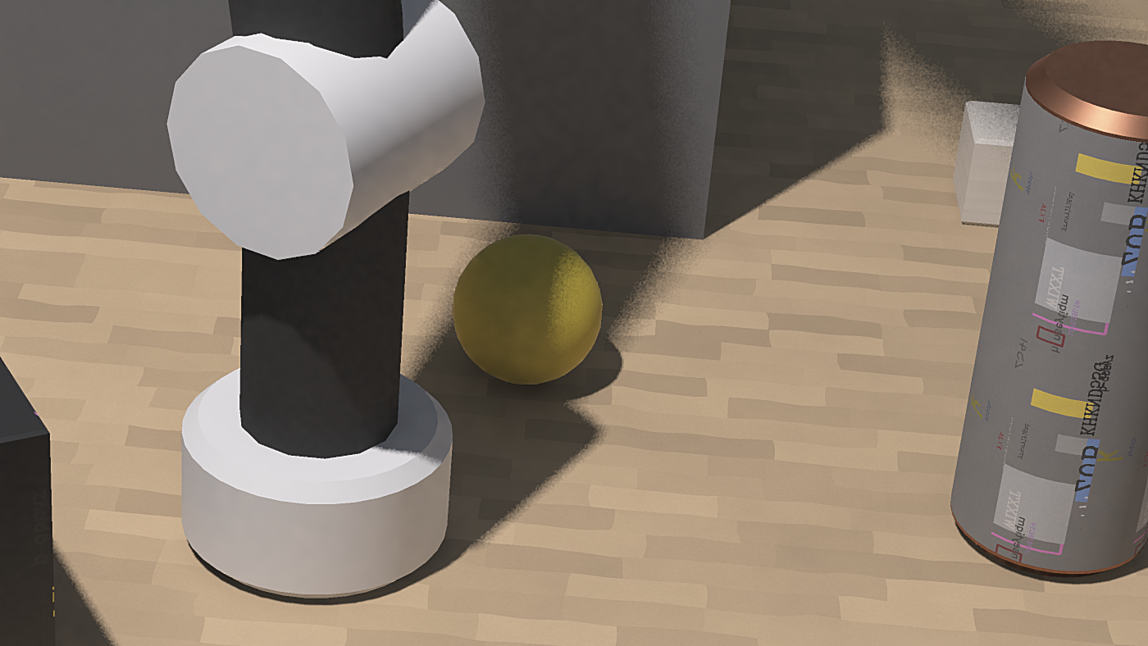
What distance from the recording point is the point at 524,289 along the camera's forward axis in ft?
2.401

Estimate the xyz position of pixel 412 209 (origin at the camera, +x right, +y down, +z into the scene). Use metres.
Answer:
(-0.052, -0.036, 0.843)

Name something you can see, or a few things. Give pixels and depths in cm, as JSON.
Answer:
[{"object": "ball", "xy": [527, 309], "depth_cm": 73.1}]

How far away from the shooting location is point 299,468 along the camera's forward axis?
25.51 inches

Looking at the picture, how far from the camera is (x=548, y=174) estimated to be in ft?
2.739

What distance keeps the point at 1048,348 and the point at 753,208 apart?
0.219 meters

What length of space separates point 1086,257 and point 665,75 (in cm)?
20.7

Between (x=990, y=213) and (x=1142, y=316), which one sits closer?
(x=1142, y=316)

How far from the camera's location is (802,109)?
0.936 meters

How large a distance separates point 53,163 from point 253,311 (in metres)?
0.224

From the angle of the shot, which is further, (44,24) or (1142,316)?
(44,24)

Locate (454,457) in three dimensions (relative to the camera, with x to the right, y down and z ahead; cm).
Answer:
(-3.3, 3.7, 72.2)

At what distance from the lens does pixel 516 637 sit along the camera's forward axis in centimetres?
65.3

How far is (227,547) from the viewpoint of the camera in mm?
656

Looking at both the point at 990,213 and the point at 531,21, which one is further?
the point at 990,213

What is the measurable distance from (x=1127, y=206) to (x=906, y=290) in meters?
0.193

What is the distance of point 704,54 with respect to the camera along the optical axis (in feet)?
2.665

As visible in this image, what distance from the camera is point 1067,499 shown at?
67.7 centimetres
